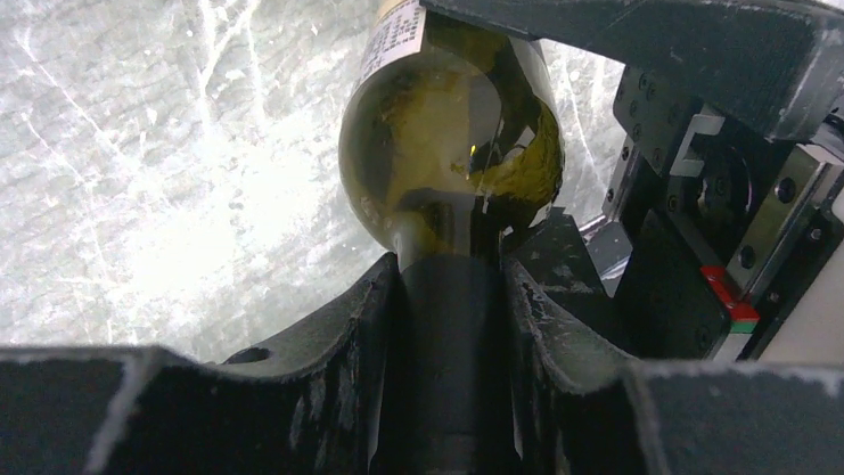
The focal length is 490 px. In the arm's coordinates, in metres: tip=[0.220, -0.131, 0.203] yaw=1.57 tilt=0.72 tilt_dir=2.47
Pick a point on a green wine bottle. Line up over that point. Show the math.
Green wine bottle: at (449, 149)
Spot straight below the gripper: (320, 137)
Offset right in the picture ≈ -0.003 m
Offset up in the picture ≈ 0.036 m (measured in the arm's xy plane; from this camera angle, the point appears below the landing spot)
Picture right, in the arm's axes = (cos(yaw), sin(yaw)) = (cos(1.57), sin(1.57)) = (0.001, 1.000)
Picture up, in the arm's axes = (-sin(yaw), cos(yaw)) = (-1.000, 0.001)
Move = offset right * picture right + offset up * picture up = -0.003 * (0.001, 1.000) + 0.036 * (-1.000, 0.001) = (-0.036, -0.003) m
Target = tip + move = (0.220, -0.131) + (-0.036, -0.003) = (0.184, -0.134) m
Distance to move = sqrt((-0.036)^2 + (-0.003)^2) = 0.036 m
Lined up to begin with (within 0.02 m)? 0.036 >= 0.02, so no
